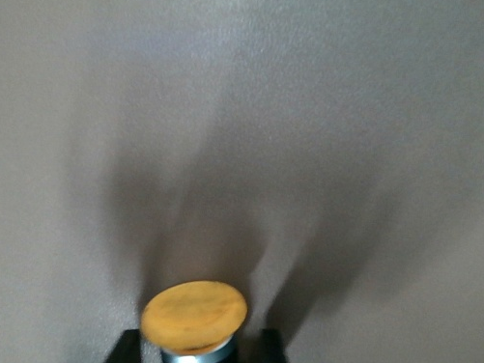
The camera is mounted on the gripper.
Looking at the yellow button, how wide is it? approx. 0.037 m
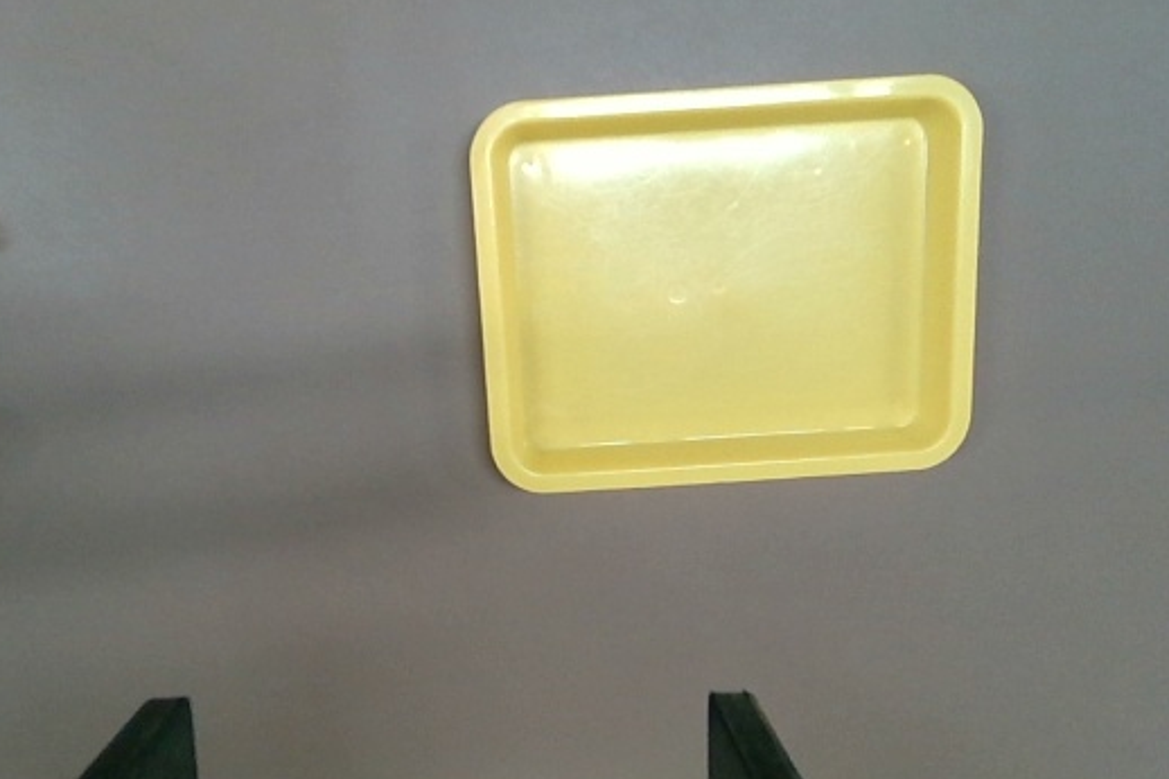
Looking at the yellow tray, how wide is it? approx. 0.329 m
